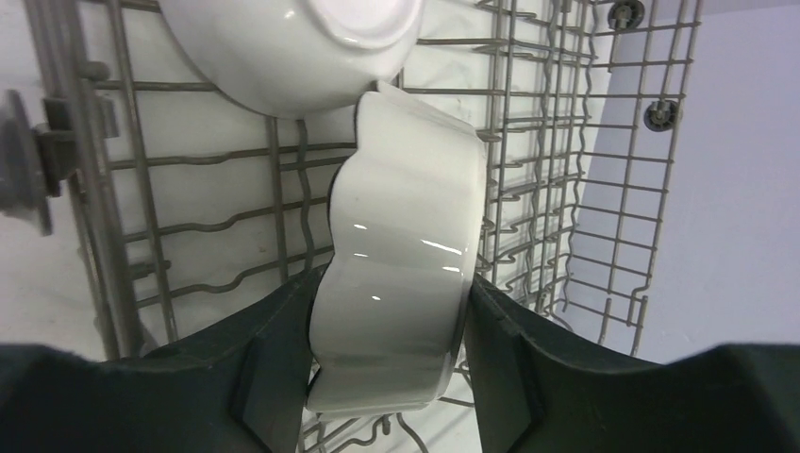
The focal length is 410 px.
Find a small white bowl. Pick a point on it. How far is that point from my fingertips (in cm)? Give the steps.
Where the fingertips would meet: at (388, 276), depth: about 14.9 cm
Small white bowl: at (293, 48), depth: about 13.8 cm
Forward = object depth - fingertip depth = 13.8 - 14.9 = -1.1 cm
Right of the fingertips: about -3.2 cm
Down from the fingertips: about -7.8 cm
Total distance = sqrt(forward^2 + right^2 + down^2) = sqrt((-1.1)^2 + (-3.2)^2 + (-7.8)^2) = 8.5 cm
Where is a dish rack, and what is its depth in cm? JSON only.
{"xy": [566, 142], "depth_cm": 41.5}
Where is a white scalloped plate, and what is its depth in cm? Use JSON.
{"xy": [406, 237], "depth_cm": 12.3}
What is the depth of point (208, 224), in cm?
18.3
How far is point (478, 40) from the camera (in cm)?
27.9
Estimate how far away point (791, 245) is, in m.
0.409
